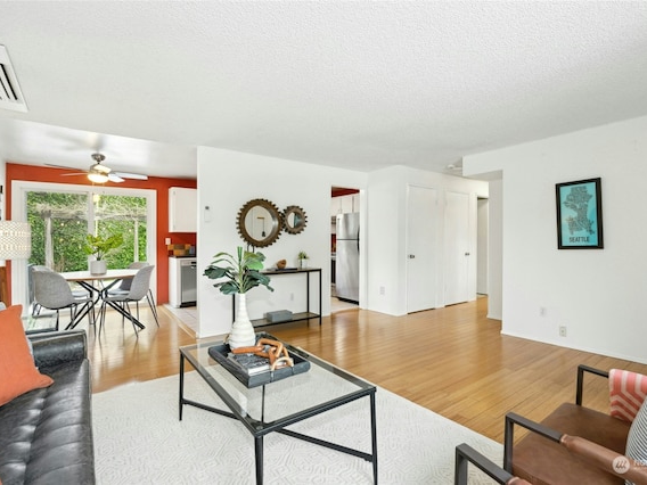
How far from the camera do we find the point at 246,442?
6.40 ft

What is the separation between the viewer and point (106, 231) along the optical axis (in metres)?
5.87

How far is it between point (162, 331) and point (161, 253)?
2254 millimetres

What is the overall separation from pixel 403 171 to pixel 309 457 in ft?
13.8

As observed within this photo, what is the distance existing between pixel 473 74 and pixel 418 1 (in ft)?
2.89

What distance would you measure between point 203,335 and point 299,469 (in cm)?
272

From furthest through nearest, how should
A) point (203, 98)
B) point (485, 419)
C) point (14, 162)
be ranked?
point (14, 162) → point (203, 98) → point (485, 419)

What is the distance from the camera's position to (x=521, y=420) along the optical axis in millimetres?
1195

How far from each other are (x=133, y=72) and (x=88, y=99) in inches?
28.4

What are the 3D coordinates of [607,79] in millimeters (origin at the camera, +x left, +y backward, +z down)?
(-1988, -2338, -1141)

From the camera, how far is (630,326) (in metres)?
3.16

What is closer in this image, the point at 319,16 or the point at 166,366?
the point at 319,16

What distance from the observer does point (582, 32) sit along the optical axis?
181 centimetres

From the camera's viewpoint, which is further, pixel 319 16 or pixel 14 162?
pixel 14 162

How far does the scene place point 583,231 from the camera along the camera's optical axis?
3.44 metres

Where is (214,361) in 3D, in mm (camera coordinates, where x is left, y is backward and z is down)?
(635, -2028, 699)

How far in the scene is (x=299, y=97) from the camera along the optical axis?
2682mm

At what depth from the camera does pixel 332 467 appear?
1.73 meters

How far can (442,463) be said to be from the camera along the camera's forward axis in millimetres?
1746

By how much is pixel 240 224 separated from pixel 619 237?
4.06m

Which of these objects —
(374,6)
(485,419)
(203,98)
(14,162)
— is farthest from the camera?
(14,162)

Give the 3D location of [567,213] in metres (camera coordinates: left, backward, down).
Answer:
(-2.59, -3.55, -0.31)

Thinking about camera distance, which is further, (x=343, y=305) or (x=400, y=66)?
(x=343, y=305)
